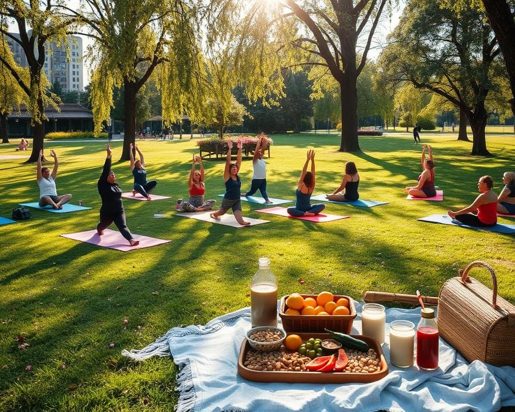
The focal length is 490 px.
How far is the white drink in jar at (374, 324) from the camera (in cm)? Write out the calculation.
Edge pixels: (380, 304), (378, 343)
Actual size ≈ 32.6 cm
Size in the image = √((380 − 378)² + (343 − 304)²) = 39 px
Distance from the camera = focal length × actual size ÷ size in the image = 490 × 32.6 ÷ 39 = 409.6 cm
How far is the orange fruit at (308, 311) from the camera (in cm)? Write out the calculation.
Edge pixels: (301, 312), (316, 312)
Actual size ≈ 12.9 cm
Size in the image = 316 − 301 = 15 px
Distance from the camera = focal length × actual size ÷ size in the image = 490 × 12.9 ÷ 15 = 421.4 cm
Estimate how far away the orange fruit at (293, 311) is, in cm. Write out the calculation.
Edge pixels: (284, 311), (300, 314)
Actual size ≈ 13.9 cm
Size in the image = √((300 − 284)² + (314 − 311)²) = 16 px
Distance from the camera = focal length × actual size ÷ size in the image = 490 × 13.9 ÷ 16 = 425.7 cm
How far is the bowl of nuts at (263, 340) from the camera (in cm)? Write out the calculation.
Edge pixels: (245, 336), (286, 336)
Actual size ≈ 32.4 cm
Size in the image = 286 − 245 = 41 px
Distance from the camera = focal length × actual size ÷ size in the image = 490 × 32.4 ÷ 41 = 387.2 cm
